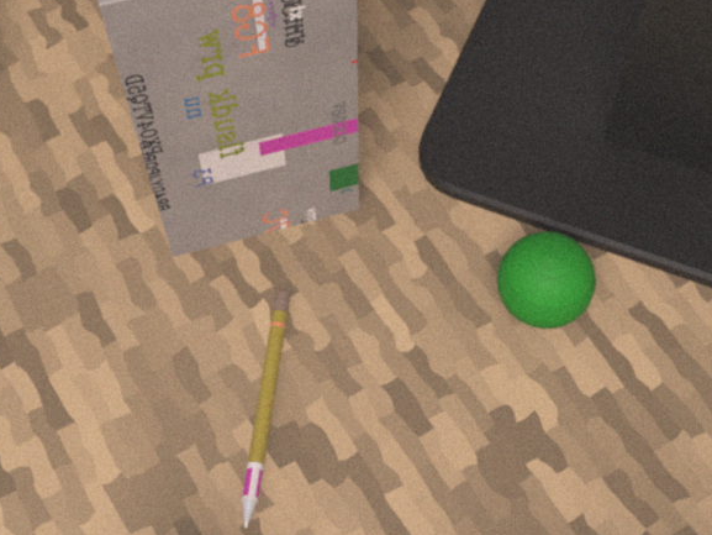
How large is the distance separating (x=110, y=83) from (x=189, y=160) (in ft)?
0.44

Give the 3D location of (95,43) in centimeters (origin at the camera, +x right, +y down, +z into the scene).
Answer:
(-13.7, -11.7, 60.9)

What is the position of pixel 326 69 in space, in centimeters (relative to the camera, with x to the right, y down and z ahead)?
(-1.2, -7.8, 45.9)

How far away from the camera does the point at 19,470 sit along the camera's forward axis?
0.50 metres

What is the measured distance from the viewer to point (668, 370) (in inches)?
20.42

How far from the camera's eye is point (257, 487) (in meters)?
0.49

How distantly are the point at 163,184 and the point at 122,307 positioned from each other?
7.2cm

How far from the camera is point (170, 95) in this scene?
44.5 centimetres

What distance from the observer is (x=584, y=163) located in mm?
559

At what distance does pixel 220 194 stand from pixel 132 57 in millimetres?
105

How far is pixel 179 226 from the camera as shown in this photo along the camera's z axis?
1.725 ft

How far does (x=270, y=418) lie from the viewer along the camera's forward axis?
505mm

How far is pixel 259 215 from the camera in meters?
0.54
